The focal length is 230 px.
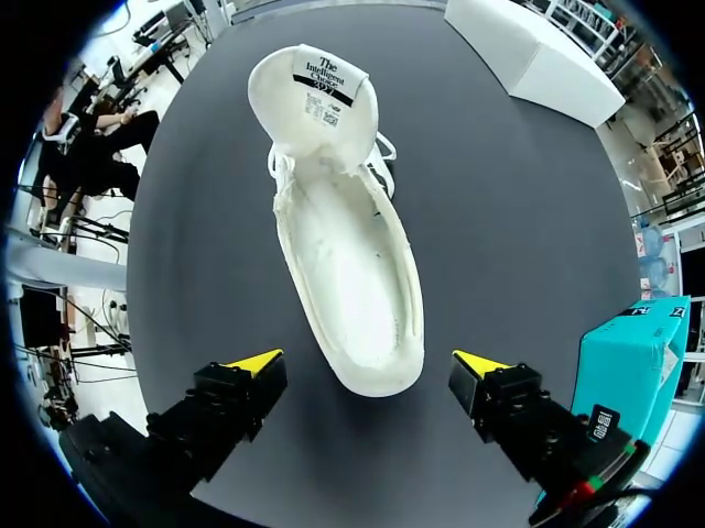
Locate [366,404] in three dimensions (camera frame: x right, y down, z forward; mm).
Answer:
(-3, 137, 209)

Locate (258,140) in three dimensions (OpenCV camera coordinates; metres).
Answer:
(-0.144, -0.170, 0.242)

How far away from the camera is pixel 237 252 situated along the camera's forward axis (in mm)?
225

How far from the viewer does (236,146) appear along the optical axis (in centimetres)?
24.1

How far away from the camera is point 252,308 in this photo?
0.22 m

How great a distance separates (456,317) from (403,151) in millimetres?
192

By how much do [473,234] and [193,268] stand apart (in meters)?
0.33

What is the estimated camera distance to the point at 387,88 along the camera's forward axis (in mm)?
253

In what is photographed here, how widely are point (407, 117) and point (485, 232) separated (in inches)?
6.87

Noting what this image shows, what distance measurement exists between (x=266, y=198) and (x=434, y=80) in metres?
0.30

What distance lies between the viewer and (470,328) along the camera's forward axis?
218 mm

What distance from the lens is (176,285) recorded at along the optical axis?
22.0 centimetres

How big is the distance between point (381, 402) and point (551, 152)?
1.408 ft

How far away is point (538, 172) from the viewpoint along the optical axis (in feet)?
0.79

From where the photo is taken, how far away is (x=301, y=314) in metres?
0.22

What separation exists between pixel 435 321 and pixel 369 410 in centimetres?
11.5

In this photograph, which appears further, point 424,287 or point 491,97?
point 491,97

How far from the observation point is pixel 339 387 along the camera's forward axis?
0.21 metres

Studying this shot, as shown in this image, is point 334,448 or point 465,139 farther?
point 465,139

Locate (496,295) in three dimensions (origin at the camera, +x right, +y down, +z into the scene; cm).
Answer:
(13.7, 2.7, 22.2)

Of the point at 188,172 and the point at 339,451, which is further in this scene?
the point at 188,172
